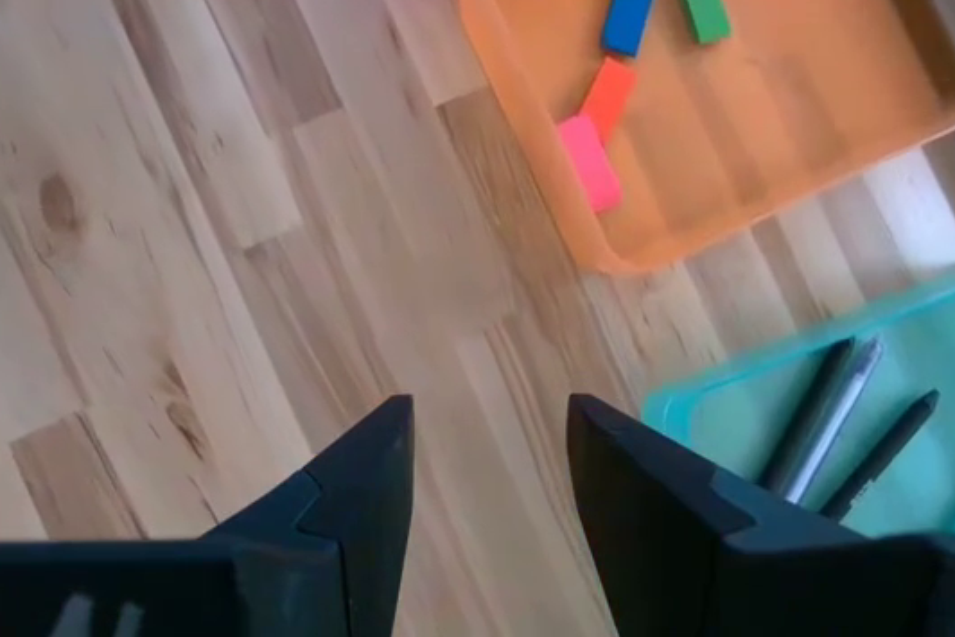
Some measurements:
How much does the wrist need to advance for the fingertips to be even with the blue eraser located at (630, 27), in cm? ~25.5 cm
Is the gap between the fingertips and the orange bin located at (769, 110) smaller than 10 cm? no
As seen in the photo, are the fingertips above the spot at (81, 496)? yes
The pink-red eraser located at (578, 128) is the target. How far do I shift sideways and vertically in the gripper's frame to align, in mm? 60 mm to the right; 42 mm up
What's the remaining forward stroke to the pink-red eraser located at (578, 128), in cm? ~22.3 cm
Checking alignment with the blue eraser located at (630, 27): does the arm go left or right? right
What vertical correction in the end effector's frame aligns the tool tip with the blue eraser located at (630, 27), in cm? 9.4 cm up
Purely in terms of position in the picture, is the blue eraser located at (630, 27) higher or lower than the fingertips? higher
